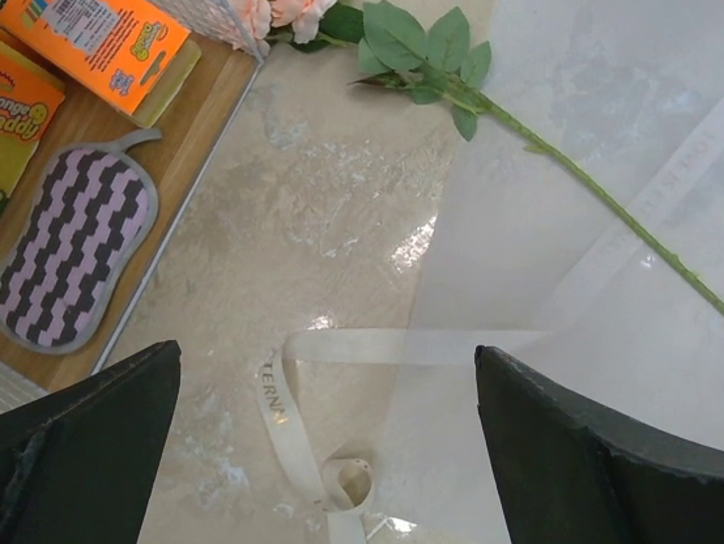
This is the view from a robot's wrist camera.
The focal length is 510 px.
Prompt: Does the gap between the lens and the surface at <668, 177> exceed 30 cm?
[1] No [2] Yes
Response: [2] Yes

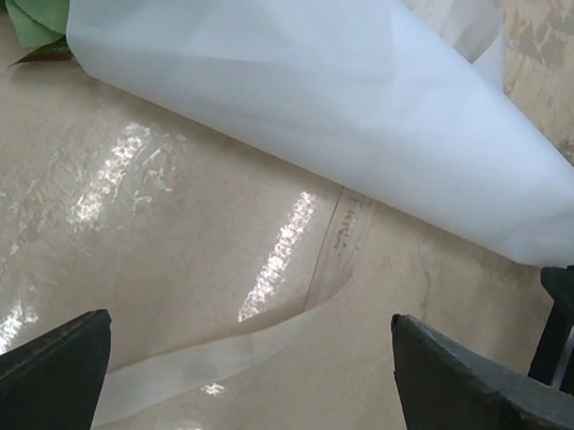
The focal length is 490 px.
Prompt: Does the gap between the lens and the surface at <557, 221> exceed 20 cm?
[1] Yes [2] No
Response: [1] Yes

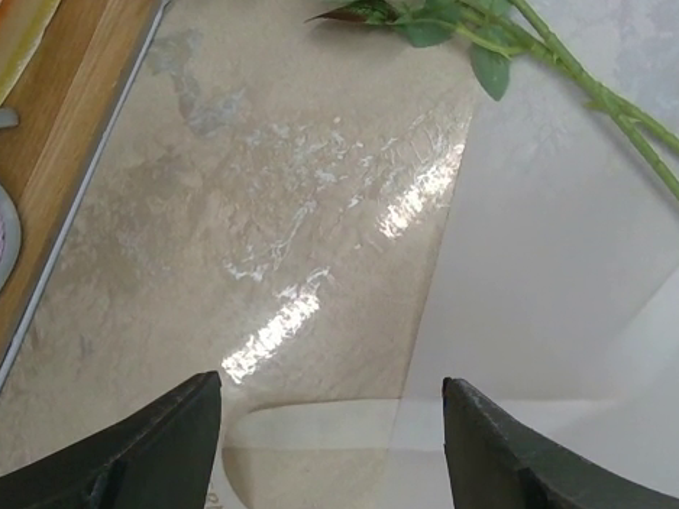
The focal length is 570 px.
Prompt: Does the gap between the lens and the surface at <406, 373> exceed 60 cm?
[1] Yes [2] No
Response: [2] No

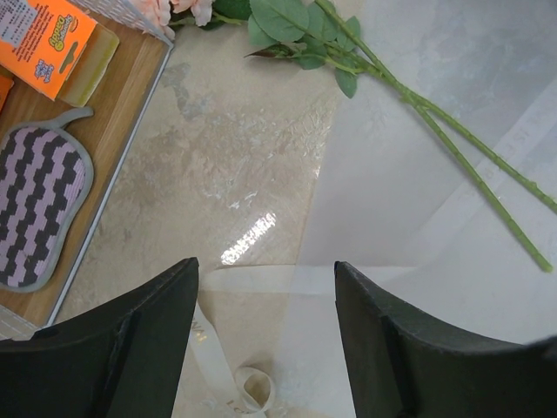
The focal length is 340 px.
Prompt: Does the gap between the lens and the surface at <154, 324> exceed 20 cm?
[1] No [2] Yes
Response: [1] No

